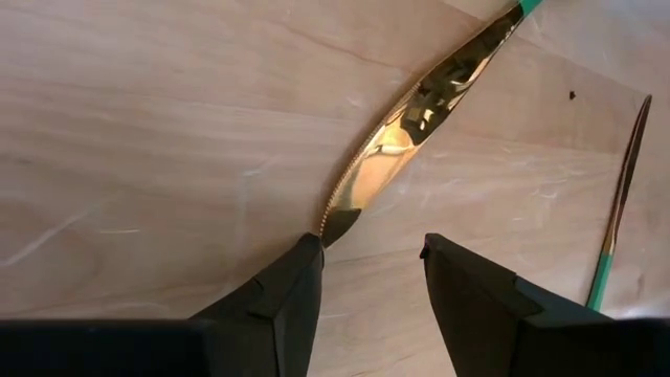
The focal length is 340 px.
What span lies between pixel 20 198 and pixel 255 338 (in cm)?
5.0

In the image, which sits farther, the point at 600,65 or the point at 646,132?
the point at 646,132

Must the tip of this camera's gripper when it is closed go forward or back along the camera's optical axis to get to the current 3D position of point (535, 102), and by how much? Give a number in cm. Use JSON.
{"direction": "forward", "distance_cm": 2.3}

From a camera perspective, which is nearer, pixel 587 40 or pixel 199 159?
pixel 199 159

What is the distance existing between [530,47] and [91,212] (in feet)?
0.485

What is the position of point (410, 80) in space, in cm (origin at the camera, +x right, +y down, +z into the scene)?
(2.2, -3.3, 10.1)

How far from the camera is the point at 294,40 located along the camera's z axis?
82 millimetres

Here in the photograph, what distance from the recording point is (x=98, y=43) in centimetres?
6.3

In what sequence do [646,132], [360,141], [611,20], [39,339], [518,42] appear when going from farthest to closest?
[646,132]
[611,20]
[518,42]
[360,141]
[39,339]

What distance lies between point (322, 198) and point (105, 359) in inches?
2.46

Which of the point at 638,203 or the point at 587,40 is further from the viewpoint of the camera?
the point at 638,203

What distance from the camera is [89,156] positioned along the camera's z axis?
0.213ft

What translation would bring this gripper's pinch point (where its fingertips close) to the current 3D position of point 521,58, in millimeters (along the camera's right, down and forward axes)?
(59, -69, 16)

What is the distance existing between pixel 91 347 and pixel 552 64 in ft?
0.538

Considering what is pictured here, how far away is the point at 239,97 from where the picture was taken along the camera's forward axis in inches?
3.07

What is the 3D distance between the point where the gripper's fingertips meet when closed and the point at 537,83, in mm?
95

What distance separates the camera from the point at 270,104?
82mm

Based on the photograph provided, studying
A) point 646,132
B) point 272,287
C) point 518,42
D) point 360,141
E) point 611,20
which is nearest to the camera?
point 272,287

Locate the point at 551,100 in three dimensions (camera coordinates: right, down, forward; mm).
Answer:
(87, -37, 137)

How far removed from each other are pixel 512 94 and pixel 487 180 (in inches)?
1.32

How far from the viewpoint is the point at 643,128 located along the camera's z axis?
0.177 meters

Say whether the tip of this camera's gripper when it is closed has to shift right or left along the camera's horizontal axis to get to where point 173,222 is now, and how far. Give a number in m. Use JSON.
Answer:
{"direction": "left", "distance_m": 0.047}

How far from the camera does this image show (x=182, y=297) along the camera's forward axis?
0.078 metres

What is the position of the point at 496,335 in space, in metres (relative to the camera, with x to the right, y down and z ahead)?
(0.031, 0.028, 0.065)

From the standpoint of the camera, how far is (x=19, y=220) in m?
0.061

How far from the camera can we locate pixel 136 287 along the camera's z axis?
0.240 ft
